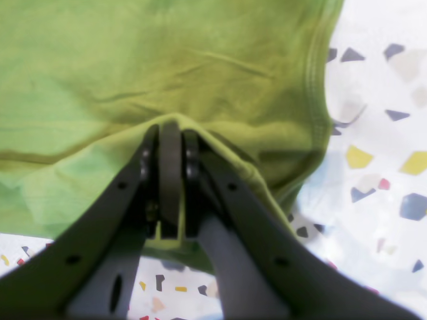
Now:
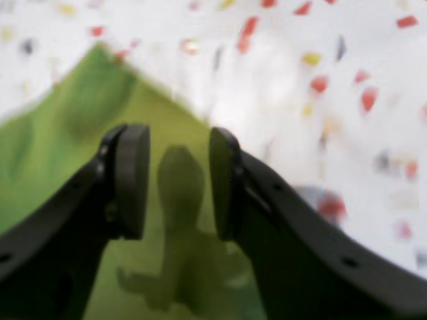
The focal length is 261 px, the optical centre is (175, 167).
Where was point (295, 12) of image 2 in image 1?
out of view
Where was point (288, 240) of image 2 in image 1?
on the gripper
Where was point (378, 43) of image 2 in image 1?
out of view
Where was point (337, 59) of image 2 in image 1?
out of view
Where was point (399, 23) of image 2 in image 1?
out of view
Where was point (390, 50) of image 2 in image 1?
out of view
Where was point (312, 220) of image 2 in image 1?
on the gripper
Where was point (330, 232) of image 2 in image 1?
on the gripper
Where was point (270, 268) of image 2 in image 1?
on the gripper
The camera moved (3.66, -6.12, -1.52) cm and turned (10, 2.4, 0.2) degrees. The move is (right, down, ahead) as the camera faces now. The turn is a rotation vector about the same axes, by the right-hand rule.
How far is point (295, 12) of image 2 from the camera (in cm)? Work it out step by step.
Match in image 1: out of view, so can't triangulate
Depth ≈ 14.0 cm
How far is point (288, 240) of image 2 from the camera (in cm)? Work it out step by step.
Match in image 1: it moves with the camera, so can't triangulate
Depth ≈ 6.5 cm
